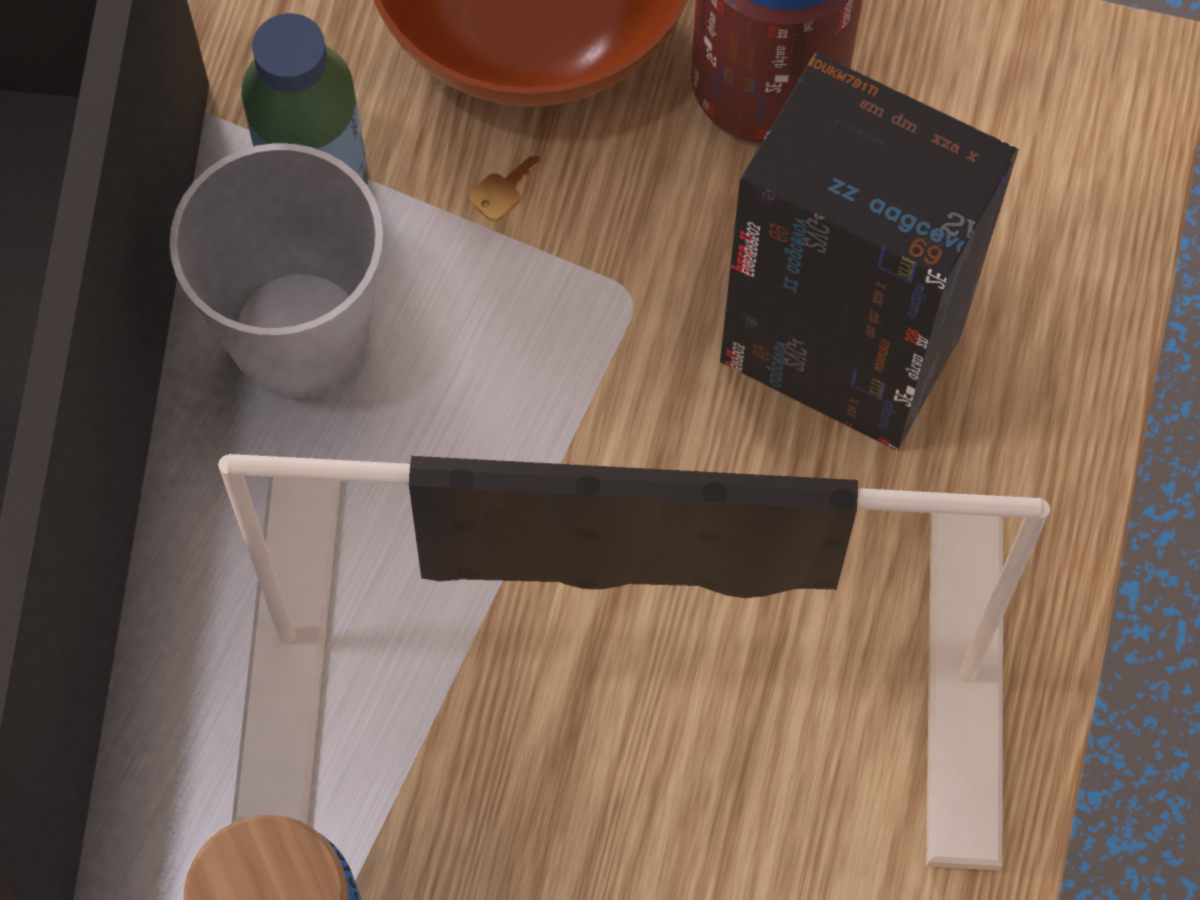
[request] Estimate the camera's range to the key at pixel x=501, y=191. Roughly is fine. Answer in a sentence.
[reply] The depth of the key at pixel x=501, y=191 is 123 cm.
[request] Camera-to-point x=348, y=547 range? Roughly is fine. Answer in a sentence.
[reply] The range from the camera to point x=348, y=547 is 117 cm.
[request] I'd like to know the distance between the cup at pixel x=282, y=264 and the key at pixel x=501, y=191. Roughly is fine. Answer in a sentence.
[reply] The direct distance between the cup at pixel x=282, y=264 and the key at pixel x=501, y=191 works out to 10 cm.
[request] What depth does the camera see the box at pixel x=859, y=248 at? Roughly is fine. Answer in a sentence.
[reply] In this image, the depth of the box at pixel x=859, y=248 is roughly 104 cm.
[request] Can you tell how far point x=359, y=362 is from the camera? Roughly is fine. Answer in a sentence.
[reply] The range from the camera to point x=359, y=362 is 120 cm.
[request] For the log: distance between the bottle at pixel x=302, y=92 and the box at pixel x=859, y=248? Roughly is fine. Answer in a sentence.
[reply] The 3D distance between the bottle at pixel x=302, y=92 and the box at pixel x=859, y=248 comes to 25 cm.
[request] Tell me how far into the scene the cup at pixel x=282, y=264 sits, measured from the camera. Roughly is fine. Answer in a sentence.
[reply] The estimated depth of the cup at pixel x=282, y=264 from the camera is 121 cm.
